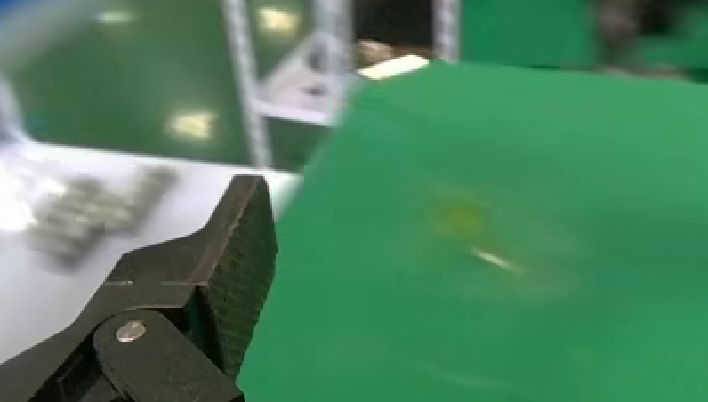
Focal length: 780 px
- Which lies at the greater depth: the point at (x=484, y=148) or the point at (x=139, y=109)?
- The farther one is the point at (x=139, y=109).
- Is the point at (x=148, y=91) or is the point at (x=354, y=241) the farther one from the camera?
- The more distant is the point at (x=148, y=91).
- what is distance of the point at (x=16, y=321) to the camera
(in millimetres)
- It's roughly 778mm from the lens.
